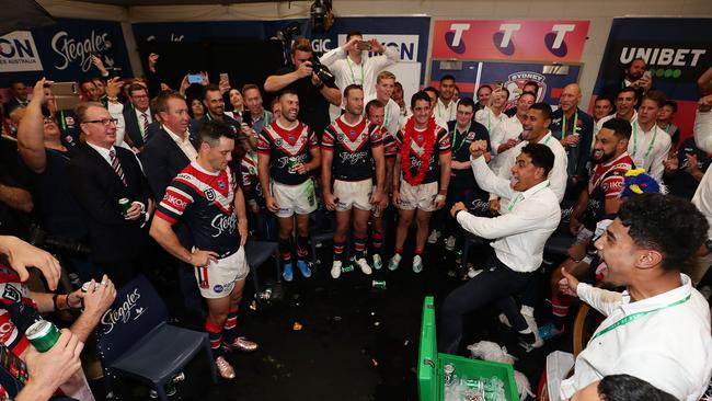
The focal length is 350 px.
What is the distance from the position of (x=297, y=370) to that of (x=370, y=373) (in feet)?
2.10

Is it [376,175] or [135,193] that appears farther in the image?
[376,175]

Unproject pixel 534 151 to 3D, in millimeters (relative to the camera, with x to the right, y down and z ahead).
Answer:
(1377, -377, 2717)

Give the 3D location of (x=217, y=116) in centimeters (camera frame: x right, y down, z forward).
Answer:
(-171, -103, 433)

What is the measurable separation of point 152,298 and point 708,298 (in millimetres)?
4248

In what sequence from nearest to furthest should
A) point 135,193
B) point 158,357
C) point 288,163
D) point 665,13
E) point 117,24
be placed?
point 158,357
point 135,193
point 288,163
point 665,13
point 117,24

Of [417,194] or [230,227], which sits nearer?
[230,227]

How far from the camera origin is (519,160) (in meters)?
2.77

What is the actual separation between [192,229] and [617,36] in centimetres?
785

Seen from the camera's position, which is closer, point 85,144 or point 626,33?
point 85,144

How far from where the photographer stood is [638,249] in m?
1.50

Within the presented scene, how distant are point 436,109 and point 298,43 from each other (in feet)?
8.75

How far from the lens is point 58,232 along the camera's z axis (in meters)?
2.95

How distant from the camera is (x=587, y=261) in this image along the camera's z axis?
311 cm

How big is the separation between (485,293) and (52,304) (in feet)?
9.60

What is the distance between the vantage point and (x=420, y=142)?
4.00 m

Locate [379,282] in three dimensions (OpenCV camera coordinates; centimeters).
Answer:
(28, 97, 418)

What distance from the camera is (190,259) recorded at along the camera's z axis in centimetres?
256

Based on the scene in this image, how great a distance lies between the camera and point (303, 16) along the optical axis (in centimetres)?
807

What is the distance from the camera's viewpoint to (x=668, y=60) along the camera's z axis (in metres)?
6.38

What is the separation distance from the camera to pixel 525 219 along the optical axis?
2617mm

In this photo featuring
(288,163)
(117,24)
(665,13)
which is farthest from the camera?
(117,24)

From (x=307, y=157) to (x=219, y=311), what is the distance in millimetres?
1883
